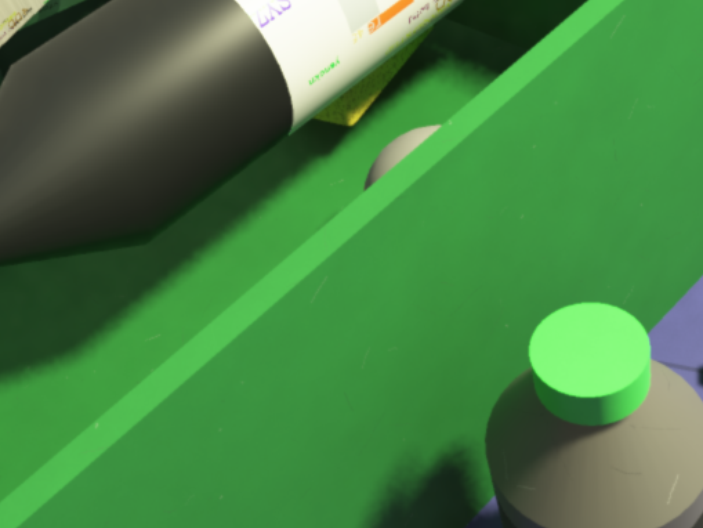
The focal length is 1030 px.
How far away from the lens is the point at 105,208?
38.7 cm

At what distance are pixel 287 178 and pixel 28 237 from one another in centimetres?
18.6

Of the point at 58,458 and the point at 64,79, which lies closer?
the point at 58,458

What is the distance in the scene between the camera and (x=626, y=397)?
0.26 meters

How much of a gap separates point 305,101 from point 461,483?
6.67 inches

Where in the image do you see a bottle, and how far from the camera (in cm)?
[602,473], 26.9 cm

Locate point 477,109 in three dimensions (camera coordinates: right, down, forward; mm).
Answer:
(35, -43, 289)

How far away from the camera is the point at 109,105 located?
37.8cm

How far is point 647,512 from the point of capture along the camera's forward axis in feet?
0.89

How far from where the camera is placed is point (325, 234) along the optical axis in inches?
10.60

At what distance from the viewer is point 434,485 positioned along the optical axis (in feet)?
1.18

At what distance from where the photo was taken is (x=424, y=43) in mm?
598

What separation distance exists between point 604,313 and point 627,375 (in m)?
0.02

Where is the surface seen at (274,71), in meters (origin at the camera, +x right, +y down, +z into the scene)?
(-0.031, -0.077, 0.411)

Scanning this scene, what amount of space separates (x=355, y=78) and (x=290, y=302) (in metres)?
0.21

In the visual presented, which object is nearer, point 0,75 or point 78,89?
point 78,89

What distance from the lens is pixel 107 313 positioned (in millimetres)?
509

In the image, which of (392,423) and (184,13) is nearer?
(392,423)
